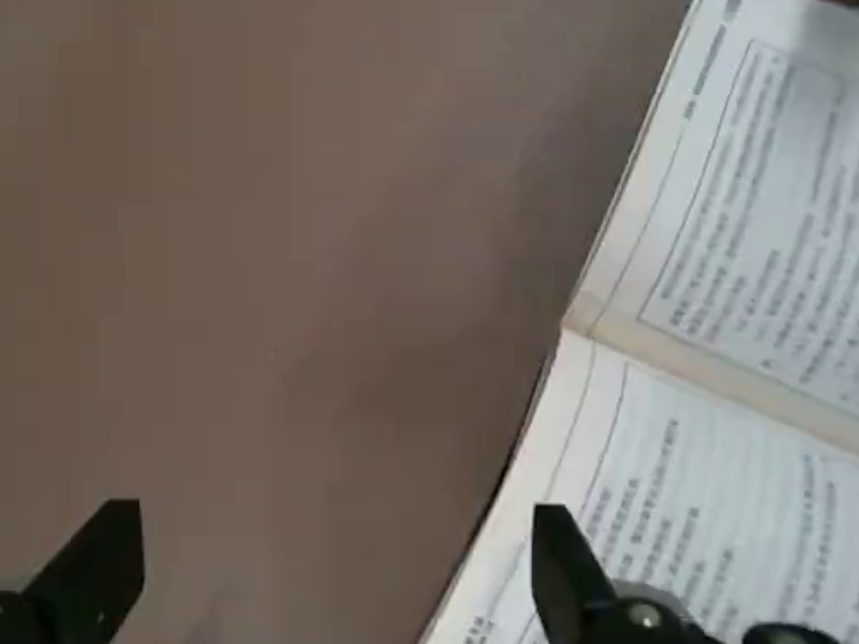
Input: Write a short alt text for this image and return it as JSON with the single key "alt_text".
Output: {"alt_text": "Blurry printed pages on a brown surface, seen from above past dark gripper tips"}
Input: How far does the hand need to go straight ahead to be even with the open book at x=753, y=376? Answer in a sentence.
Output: The open book at x=753, y=376 is 0.083m ahead.
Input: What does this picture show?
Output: An open book with printed pages lies on a plain brown surface, with two black gripper fingers showing at the bottom edge.
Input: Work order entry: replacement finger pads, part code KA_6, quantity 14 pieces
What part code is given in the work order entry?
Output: The part code is KA_6.
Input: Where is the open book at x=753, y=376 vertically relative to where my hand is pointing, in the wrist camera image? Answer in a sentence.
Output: The open book at x=753, y=376 is 0.013m up.
